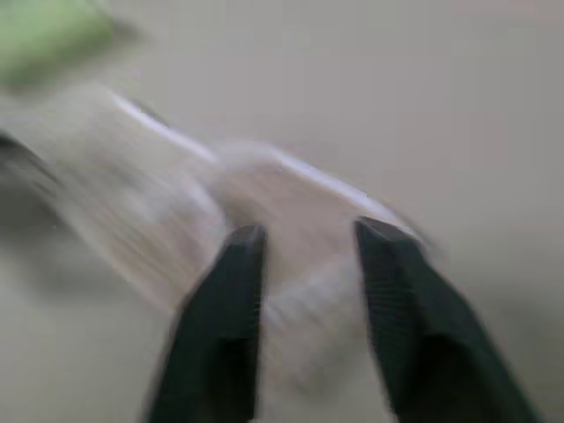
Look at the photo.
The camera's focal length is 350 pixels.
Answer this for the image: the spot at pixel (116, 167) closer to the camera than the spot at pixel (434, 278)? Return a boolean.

false

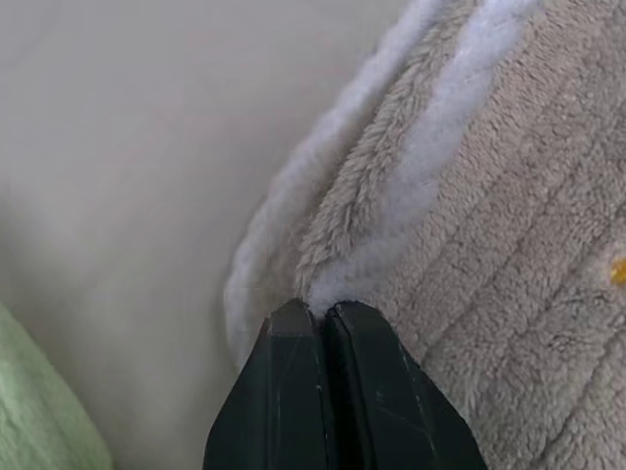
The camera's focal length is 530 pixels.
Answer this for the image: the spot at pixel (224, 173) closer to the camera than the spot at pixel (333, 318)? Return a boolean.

false

